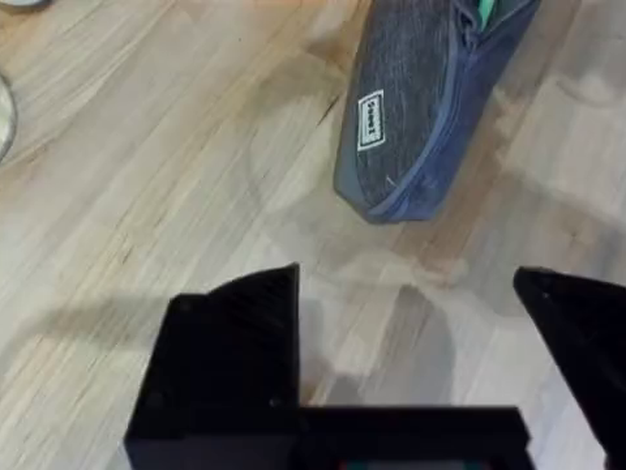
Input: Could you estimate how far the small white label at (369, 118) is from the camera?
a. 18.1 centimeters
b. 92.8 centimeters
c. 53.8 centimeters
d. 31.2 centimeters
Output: d
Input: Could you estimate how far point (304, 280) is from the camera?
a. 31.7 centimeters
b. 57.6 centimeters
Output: a
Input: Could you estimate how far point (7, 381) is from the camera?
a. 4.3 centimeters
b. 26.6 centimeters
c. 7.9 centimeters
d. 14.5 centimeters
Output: b
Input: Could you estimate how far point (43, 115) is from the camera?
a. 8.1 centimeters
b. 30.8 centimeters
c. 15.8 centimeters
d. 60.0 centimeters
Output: b
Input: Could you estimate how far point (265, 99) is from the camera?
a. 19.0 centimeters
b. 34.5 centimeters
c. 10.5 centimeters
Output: b
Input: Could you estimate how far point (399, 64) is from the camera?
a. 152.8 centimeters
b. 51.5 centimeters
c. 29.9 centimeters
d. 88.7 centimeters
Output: c
